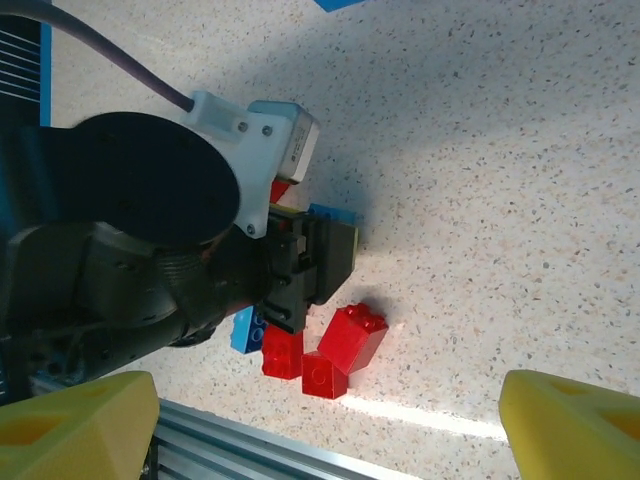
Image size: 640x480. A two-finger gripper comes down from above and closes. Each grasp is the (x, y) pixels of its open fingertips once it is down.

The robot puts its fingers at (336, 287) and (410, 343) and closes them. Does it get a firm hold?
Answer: Yes

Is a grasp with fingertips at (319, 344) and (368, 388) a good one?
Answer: No

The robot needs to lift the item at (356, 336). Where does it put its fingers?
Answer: [[323, 309], [400, 366]]

